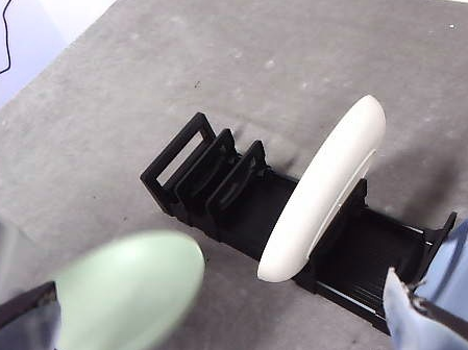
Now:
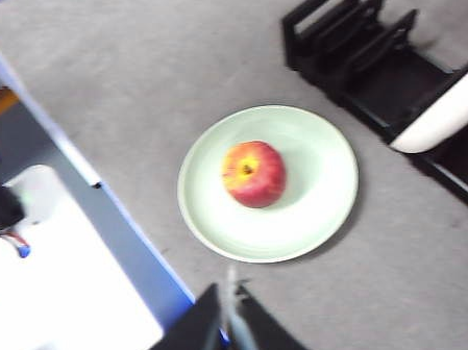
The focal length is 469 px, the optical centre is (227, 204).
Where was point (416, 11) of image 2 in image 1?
[260, 142]
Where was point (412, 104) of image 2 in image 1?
hidden
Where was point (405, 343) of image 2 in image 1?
out of view
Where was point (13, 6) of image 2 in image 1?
out of view
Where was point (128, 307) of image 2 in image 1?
out of view
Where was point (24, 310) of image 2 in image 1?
out of view
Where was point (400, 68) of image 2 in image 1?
[268, 191]
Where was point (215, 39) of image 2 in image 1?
[95, 202]
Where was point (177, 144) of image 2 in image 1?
hidden
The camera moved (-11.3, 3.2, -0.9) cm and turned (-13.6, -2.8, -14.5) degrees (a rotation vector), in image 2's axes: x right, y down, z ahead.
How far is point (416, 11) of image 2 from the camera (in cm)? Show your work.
In image 1: (260, 142)
Lens distortion: small
Without the rotation = (260, 142) rotated by (13.6, 2.8, 14.5) degrees = (316, 38)
Shift in x = 316 - 416 = -100 px
Pixels from centre = 316 - 227 = 89 px
Depth = (focal length · move right - pixels from centre · move ahead) / shift = (469 · (-11.3) - 89 · (-0.9)) / (-100) = (-5299.7 - (-80.1)) / (-100) = -5219.6 / (-100) = 52.2 cm
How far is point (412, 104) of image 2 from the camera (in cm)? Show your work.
In image 1: hidden, so can't triangulate
Depth ≈ 55.4 cm
